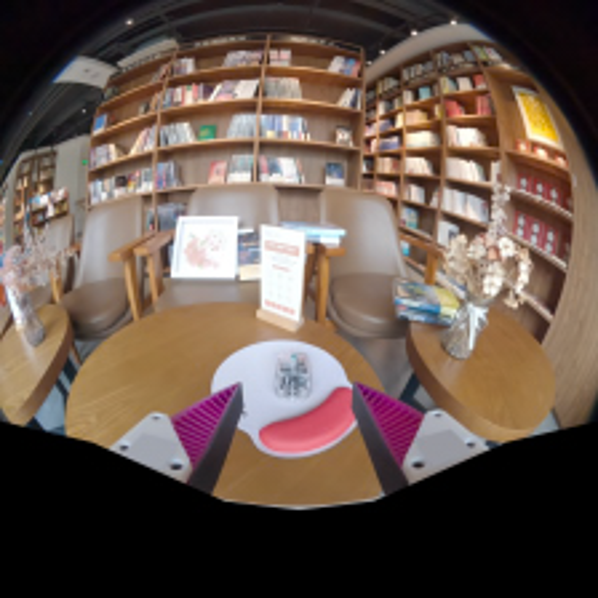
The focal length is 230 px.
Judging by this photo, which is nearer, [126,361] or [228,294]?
[126,361]

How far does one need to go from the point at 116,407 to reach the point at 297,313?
0.42 meters

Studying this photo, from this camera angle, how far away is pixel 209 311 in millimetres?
565

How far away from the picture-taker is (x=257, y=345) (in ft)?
1.52

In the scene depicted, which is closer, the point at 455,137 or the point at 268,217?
the point at 268,217

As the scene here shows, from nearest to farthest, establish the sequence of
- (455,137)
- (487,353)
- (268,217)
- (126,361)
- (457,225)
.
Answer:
(126,361) → (487,353) → (268,217) → (455,137) → (457,225)

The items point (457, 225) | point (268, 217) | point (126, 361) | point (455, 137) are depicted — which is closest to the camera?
point (126, 361)

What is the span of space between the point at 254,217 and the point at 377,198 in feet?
2.21

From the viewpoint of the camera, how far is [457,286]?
1.81 m

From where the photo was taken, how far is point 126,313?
0.78 meters

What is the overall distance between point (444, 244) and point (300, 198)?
1.59 metres

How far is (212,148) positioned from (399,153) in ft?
8.22

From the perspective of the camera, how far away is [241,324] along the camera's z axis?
1.729 feet

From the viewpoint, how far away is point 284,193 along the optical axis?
202.8 cm

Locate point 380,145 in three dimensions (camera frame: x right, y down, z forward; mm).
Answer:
(1270, -2389, 2920)

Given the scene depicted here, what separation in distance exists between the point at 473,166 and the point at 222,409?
2.50m

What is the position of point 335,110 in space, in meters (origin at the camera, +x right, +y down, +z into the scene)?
(0.316, -1.654, 1.542)

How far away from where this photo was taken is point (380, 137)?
2959mm

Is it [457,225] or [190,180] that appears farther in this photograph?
[457,225]

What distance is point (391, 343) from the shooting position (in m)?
1.50

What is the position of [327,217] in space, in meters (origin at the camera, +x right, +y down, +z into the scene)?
(0.135, -0.391, 1.086)

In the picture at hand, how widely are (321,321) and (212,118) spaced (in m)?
2.06

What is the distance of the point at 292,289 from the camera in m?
0.49
